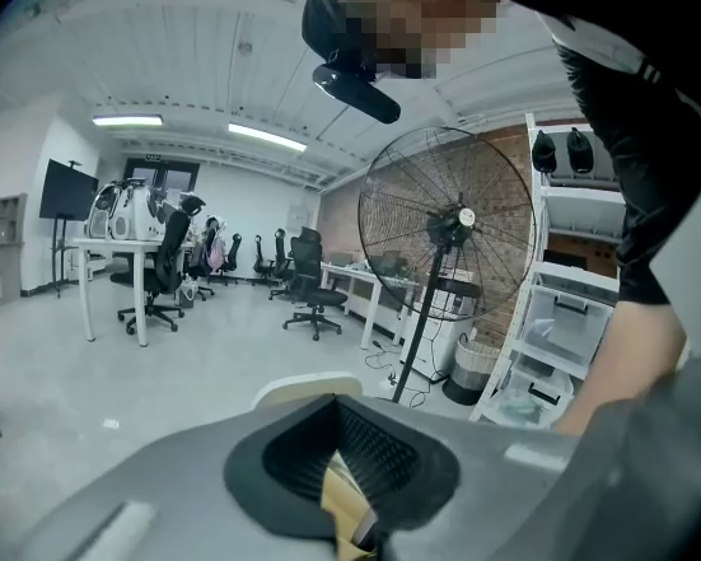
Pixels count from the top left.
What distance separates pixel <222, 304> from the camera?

2.23 m.

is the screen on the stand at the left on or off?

it looks off

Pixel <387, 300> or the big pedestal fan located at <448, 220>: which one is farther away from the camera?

Pixel <387, 300>.

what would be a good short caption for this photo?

wrist camera view of an open-plan office

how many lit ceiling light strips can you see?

there are two lit strips on the ceiling.

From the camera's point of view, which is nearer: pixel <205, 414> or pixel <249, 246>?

Pixel <205, 414>.

